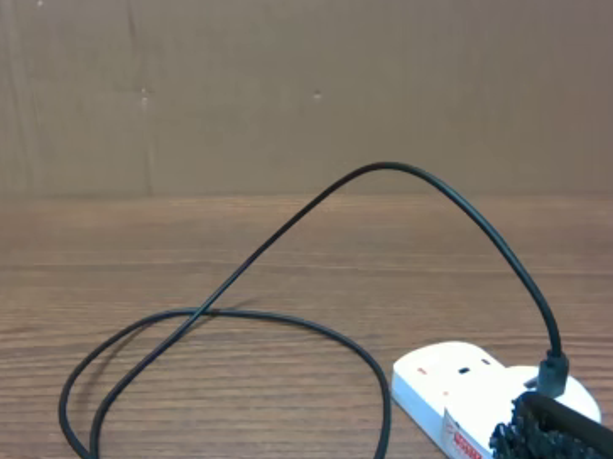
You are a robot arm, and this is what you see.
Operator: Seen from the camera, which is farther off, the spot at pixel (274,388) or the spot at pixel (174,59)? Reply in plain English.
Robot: That's the spot at pixel (174,59).
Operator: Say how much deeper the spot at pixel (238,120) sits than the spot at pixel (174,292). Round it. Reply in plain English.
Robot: Around 15 centimetres, I think.
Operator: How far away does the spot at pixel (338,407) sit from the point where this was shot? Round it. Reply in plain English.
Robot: 34 centimetres or so.
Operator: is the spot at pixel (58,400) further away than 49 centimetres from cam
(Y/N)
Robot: N
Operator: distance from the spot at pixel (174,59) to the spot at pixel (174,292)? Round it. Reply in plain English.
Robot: About 26 centimetres, straight-line.
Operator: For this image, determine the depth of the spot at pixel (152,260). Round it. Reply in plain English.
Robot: 50 centimetres from the camera.
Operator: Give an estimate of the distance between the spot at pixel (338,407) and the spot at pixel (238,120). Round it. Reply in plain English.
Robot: Just about 36 centimetres.
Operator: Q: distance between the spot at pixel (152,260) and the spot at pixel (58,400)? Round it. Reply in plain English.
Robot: approx 18 centimetres
